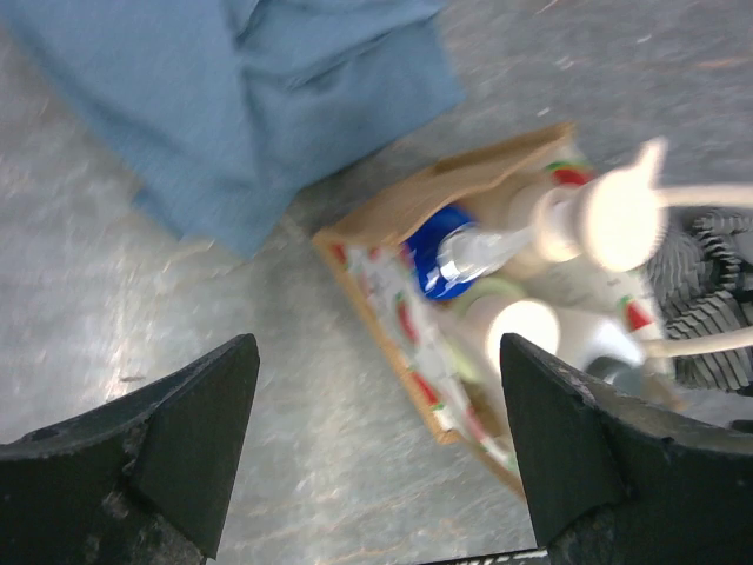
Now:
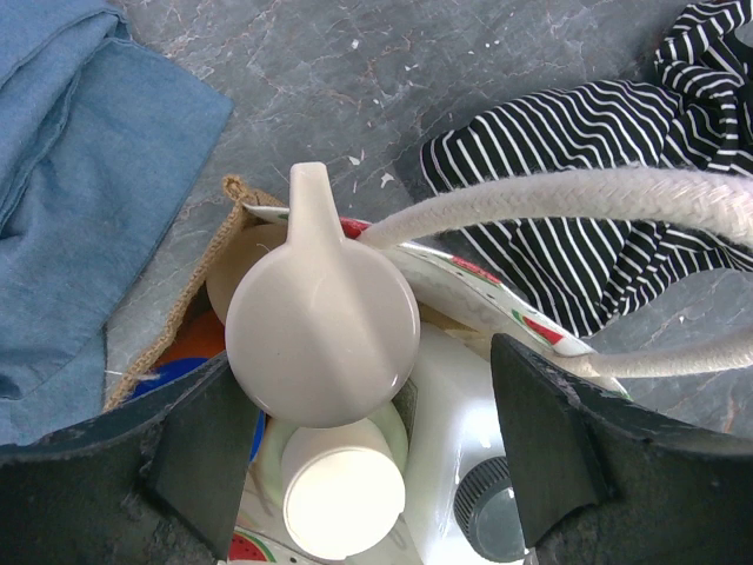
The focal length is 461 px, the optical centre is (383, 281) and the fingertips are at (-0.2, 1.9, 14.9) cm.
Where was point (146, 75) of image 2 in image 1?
[430, 49]
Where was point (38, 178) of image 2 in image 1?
[352, 63]
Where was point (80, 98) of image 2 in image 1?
[394, 37]
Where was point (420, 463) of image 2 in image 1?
[566, 345]
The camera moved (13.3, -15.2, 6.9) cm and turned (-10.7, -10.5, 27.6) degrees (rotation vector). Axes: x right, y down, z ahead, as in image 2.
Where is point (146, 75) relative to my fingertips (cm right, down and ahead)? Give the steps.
Match in image 1: (430, 49)
Lens distortion: small
Corrected for the turn = (430, 49) rotated by (10.7, 10.5, -27.6) degrees = (373, -89)
Parallax in x = 373 - 146 = 227 px
Pixels from centre = 373 - 383 = -10 px
Depth = (focal length × move right - pixels from centre × move ahead) / parallax = (461 × 13.3 - (-10) × 6.9) / 227 = (6131.3 - (-69)) / 227 = 6200.3 / 227 = 27.3 cm
Right of the camera ≈ -14.3 cm
Down from the camera ≈ -12.4 cm
Offset = (right, down, depth) - fingertips = (-14.3, -12.4, 27.3) - (-0.2, 1.9, 14.9) = (-14.1, -14.3, 12.4) cm
Between the fingers? no
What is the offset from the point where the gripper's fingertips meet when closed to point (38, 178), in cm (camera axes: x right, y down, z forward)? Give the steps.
Match in image 1: (352, 63)
Lens distortion: small
Corrected for the turn = (352, 63) rotated by (10.7, 10.5, -27.6) degrees = (306, -22)
Parallax in x = 306 - 38 = 268 px
Pixels from centre = 306 - 383 = -77 px
Depth = (focal length × move right - pixels from centre × move ahead) / parallax = (461 × 13.3 - (-77) × 6.9) / 268 = (6131.3 - (-531.3)) / 268 = 6662.6 / 268 = 24.9 cm
Right of the camera ≈ -19.0 cm
Down from the camera ≈ -5.7 cm
Offset = (right, down, depth) - fingertips = (-19.0, -5.7, 24.9) - (-0.2, 1.9, 14.9) = (-18.8, -7.6, 10.0) cm
Between the fingers? no
